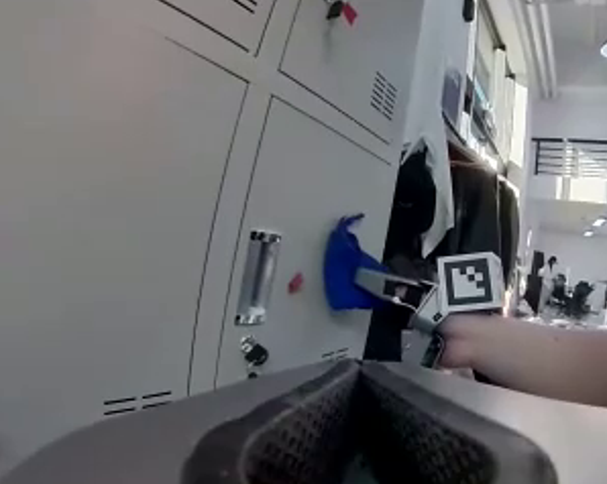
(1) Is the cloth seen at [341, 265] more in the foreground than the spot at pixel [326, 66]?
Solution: no
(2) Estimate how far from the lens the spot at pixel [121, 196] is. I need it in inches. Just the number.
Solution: 9.3
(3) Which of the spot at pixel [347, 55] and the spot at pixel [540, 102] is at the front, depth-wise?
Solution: spot at pixel [347, 55]
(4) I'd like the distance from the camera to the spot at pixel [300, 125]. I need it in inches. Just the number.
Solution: 13.8
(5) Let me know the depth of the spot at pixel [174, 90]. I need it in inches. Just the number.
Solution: 9.7
